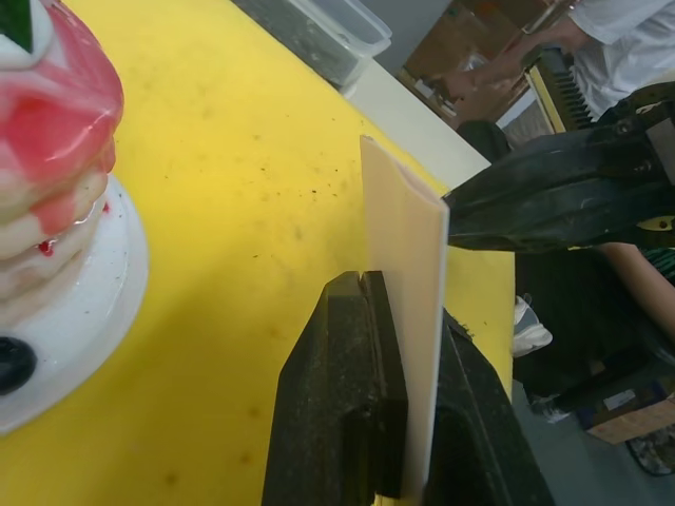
60cm — is the surface at [227, 94] closer than that to the camera? Reply YES or NO. YES.
closer one? the surface at [245, 152] / the surface at [217, 317]
Use a full sentence. Weighing the surface at [245, 152] against the surface at [217, 317] for camera distance, the nearer is the surface at [217, 317].
Find the distance between the surface at [29, 162] and the camera. Use a full sentence. The z-distance from the camera to the surface at [29, 162] is 7.9cm.
Camera distance of the surface at [651, 229]? Use a full sentence. The surface at [651, 229] sits 13.6cm from the camera.
Compute the depth of the surface at [261, 179] in camera coordinates. Use a full sentence. Along the camera's viewing axis, the surface at [261, 179] is 21.6cm out.
The surface at [223, 111] is how far from the camera? Use a full sentence. Looking through the camera, the surface at [223, 111] is about 23.6cm away.
